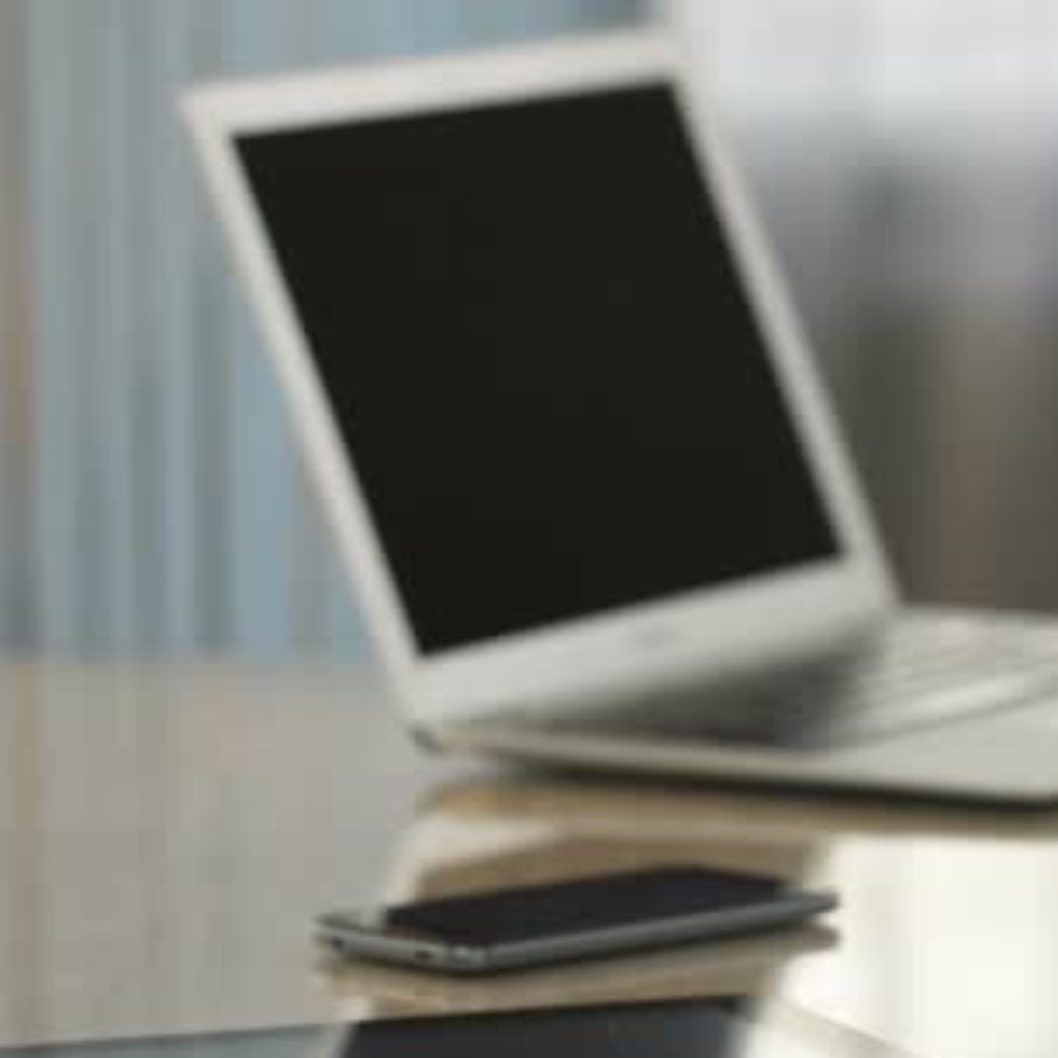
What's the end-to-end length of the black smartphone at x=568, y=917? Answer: Around 13 cm, longest side.
